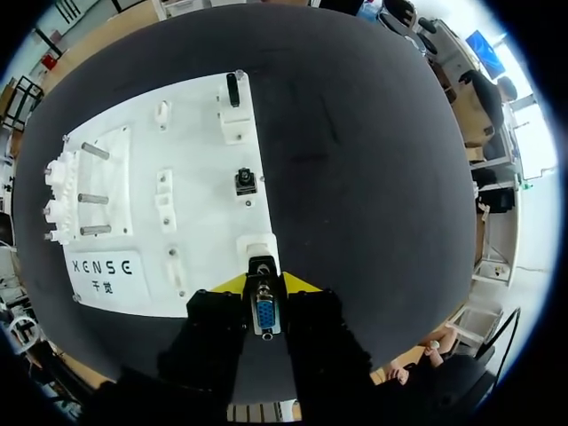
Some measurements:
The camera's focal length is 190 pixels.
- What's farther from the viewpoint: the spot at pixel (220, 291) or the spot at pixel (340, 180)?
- The spot at pixel (340, 180).
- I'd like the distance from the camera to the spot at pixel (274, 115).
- 18.0 cm.
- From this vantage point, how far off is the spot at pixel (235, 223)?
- 16.4 cm.
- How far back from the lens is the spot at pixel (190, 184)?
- 16.0 cm.
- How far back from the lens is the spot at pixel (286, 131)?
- 18.1 cm.
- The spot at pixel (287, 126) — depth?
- 18.2 cm.
